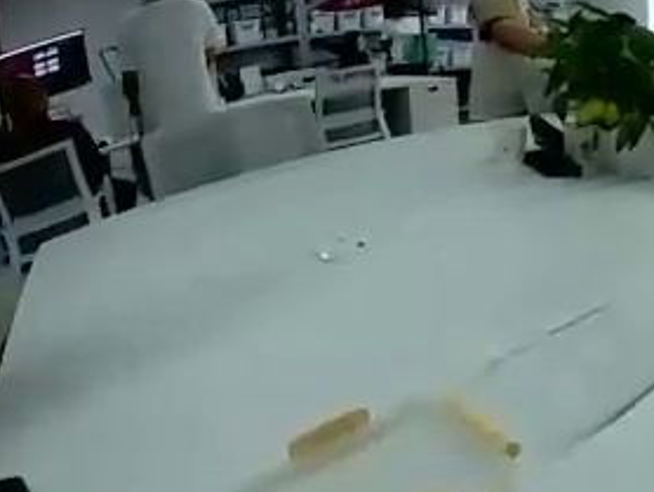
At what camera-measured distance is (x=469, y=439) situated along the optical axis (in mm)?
310

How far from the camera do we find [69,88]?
9.367ft

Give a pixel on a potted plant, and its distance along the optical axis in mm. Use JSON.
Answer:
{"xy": [626, 85], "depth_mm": 716}

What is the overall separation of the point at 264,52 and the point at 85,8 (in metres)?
2.294

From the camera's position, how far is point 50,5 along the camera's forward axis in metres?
4.673

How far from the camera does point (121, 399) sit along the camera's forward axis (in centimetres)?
42.3

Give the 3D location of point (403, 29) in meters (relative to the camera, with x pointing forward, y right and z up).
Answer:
(4.741, 0.689, 2.238)

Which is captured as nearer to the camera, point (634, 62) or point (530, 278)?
point (530, 278)

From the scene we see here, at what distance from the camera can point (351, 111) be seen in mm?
3310

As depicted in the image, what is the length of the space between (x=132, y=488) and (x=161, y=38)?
2424 mm

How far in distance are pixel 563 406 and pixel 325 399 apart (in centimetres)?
18.3

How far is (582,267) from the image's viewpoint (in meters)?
0.509

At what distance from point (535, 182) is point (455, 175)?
5.99 inches

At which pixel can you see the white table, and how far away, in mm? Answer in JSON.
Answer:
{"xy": [264, 278], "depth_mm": 604}

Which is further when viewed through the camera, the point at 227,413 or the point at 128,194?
the point at 128,194

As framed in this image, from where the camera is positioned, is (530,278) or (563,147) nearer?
(530,278)

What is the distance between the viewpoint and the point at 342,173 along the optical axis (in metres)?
1.031

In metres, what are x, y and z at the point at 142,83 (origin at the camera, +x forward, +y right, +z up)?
(2.352, -0.967, 0.844)

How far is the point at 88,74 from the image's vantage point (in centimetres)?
291.5
